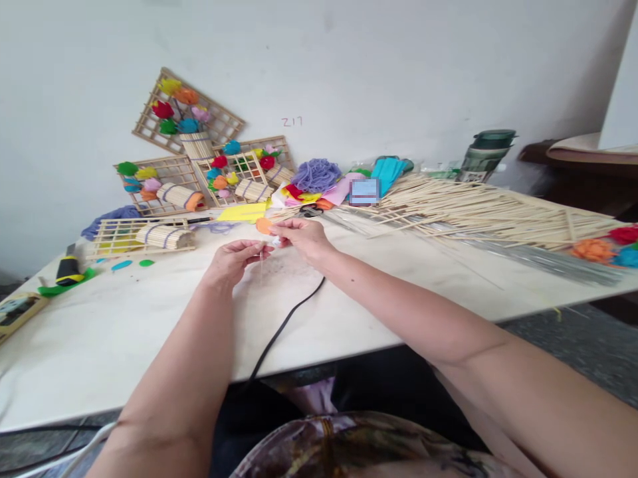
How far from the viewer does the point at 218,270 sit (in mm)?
294

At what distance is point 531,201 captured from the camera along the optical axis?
54.2 centimetres

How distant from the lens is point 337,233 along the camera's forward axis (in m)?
0.480

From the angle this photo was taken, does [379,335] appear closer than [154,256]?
Yes

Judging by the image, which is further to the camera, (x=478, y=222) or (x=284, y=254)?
(x=478, y=222)

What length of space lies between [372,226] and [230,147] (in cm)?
48.3

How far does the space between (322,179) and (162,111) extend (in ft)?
1.484

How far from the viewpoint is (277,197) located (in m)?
0.575

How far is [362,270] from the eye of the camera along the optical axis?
10.68 inches

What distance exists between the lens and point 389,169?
67.4 cm

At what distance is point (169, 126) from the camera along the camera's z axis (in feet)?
1.590

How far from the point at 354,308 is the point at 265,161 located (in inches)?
22.39

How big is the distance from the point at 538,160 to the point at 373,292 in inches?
49.67

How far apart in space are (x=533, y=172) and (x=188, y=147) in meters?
1.449

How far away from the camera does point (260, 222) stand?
33.0 cm

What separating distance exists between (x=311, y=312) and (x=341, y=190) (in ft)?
1.490

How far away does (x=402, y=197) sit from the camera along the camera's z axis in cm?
54.2

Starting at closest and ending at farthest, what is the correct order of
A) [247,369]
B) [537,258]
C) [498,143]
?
1. [247,369]
2. [537,258]
3. [498,143]

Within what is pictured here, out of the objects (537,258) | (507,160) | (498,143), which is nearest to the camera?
(537,258)

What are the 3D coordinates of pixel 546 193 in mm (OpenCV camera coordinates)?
(1215, -329, 1295)

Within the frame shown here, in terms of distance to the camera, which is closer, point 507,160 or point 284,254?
point 284,254

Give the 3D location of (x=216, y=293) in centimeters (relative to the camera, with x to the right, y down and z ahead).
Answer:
(-14.6, 10.4, 28.1)

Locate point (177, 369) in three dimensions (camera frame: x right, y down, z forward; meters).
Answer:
(-0.143, 0.176, 0.196)
